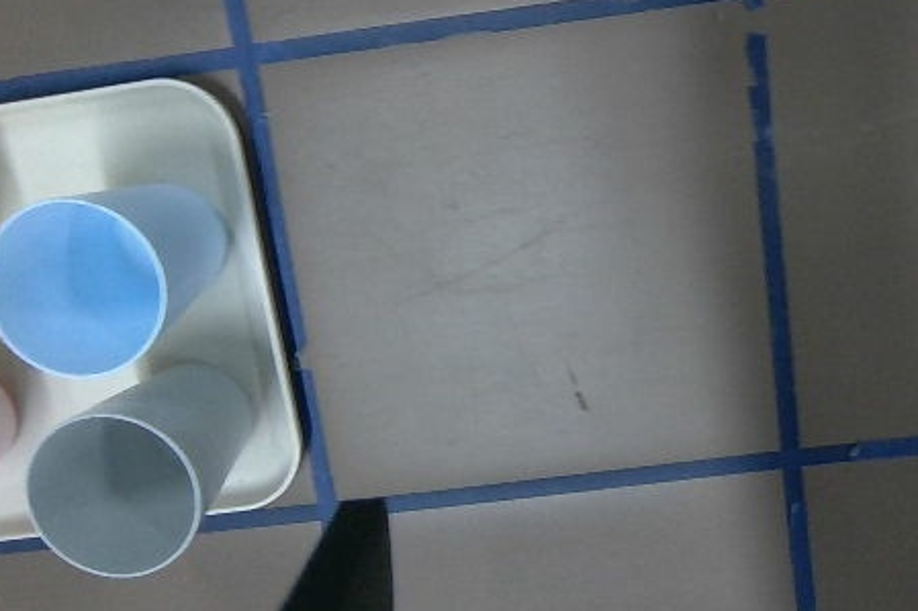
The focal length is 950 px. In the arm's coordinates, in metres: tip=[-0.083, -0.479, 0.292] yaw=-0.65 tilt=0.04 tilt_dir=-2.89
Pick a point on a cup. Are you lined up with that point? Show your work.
Cup: pixel (88, 274)
Where the gripper would land: (647, 201)
Gap right in the picture ≈ -0.260 m
Gap up in the picture ≈ -0.025 m
Picture right, in the arm's axes = (cos(yaw), sin(yaw)) = (cos(-0.65), sin(-0.65)) = (0.796, -0.605)
Picture up, in the arm's axes = (-sin(yaw), cos(yaw)) = (0.605, 0.796)
Move = gap right × picture right + gap up × picture up = -0.260 × (0.796, -0.605) + (-0.025) × (0.605, 0.796) = (-0.222, 0.137) m
Target = tip + move = (-0.083, -0.479) + (-0.222, 0.137) = (-0.305, -0.342) m
Distance to move = √((-0.222)² + 0.137²) = 0.261 m
Lined up (within 0.02 m)? 0.261 ≥ 0.02, so no
